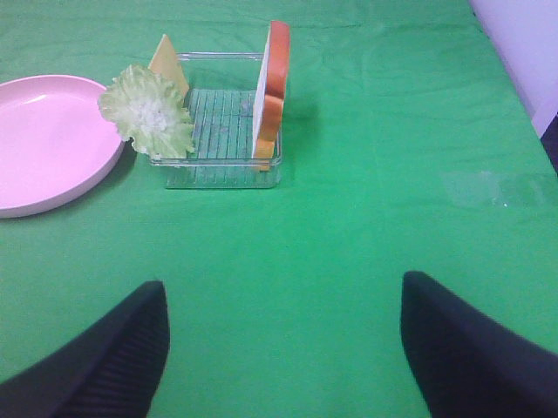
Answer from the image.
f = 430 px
The spot at 3,16: less than 50 inches from camera? True or false?
true
How far is the spot at 56,198 from where the picture was taken in inches?
Looks like 16.5 inches.
Guess how far the spot at 70,50 is from the lens. Give it in inches.
Estimated at 24.6 inches.
Measure how much further back the spot at 356,87 is relative to the spot at 265,329. Give it in inches.
The spot at 356,87 is farther by 8.6 inches.
Of the spot at 276,401 and the spot at 365,293, which sits deeper in the scene?
I'd go with the spot at 365,293.
Could you work out the distance between the spot at 3,16 and the spot at 276,401 in inches?
Just about 27.6 inches.
